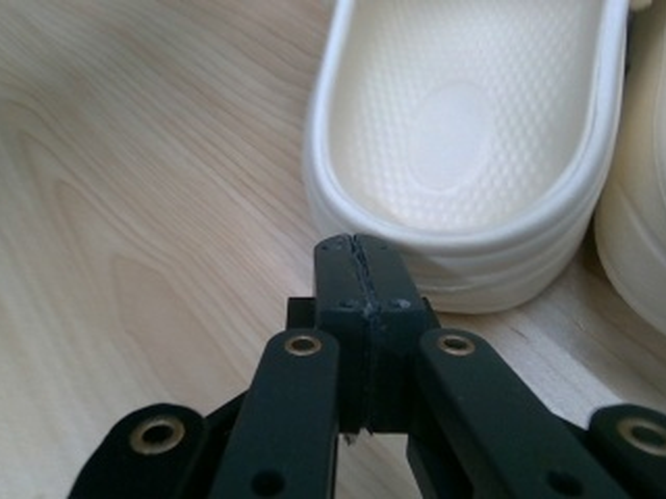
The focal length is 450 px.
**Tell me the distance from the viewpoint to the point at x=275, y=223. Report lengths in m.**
The camera is 0.174 m from the point at x=275, y=223.

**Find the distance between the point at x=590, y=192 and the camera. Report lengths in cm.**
11.6 cm or so.

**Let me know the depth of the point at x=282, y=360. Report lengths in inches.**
2.7 in from the camera.

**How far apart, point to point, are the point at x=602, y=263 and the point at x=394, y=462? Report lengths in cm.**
About 8.8 cm, straight-line.

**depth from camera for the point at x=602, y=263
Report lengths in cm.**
Depth: 14.3 cm.

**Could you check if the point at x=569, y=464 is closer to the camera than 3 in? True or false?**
True.

